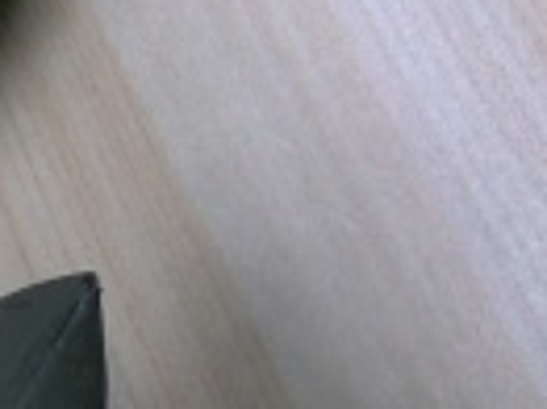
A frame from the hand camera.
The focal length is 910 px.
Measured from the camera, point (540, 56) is 5 inches away.
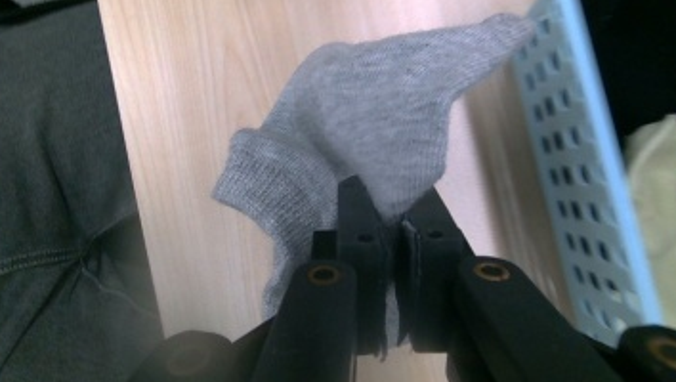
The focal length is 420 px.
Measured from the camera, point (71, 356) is 13 inches away.
